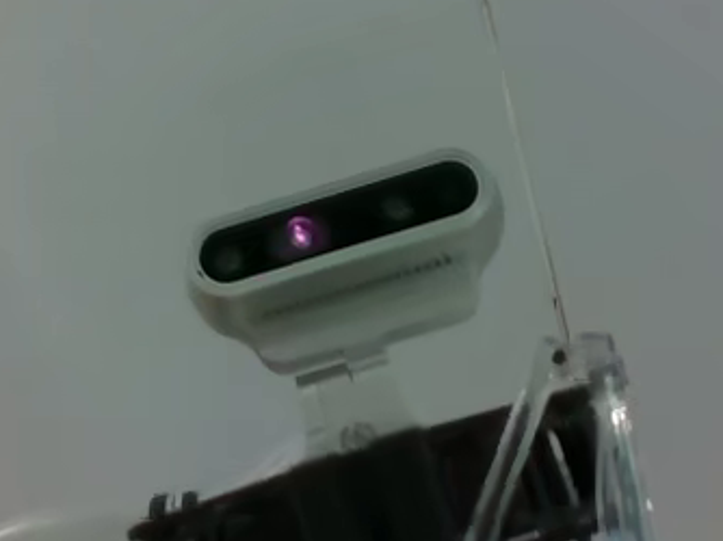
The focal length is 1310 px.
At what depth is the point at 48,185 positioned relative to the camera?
2.590ft

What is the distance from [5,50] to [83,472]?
0.858 ft

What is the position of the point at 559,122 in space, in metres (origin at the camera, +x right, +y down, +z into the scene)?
(0.115, -0.086, 0.765)

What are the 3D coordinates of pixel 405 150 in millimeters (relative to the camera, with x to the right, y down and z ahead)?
(26, -71, 771)

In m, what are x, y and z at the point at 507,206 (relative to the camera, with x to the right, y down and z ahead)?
(0.085, -0.037, 0.768)

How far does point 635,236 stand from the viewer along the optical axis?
761 millimetres

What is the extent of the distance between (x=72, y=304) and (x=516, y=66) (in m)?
0.300

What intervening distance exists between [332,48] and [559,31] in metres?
0.133

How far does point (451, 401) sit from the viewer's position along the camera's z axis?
76.6cm

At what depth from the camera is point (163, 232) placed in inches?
30.77

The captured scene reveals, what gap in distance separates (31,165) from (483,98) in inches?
10.87

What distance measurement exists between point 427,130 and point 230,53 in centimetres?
12.8

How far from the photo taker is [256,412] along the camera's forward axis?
30.41 inches

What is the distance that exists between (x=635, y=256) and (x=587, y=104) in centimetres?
9.2

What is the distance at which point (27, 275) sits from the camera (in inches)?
31.05

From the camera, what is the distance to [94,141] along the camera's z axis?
788mm

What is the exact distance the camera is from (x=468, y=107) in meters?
0.769

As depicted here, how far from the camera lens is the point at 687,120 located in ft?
2.493
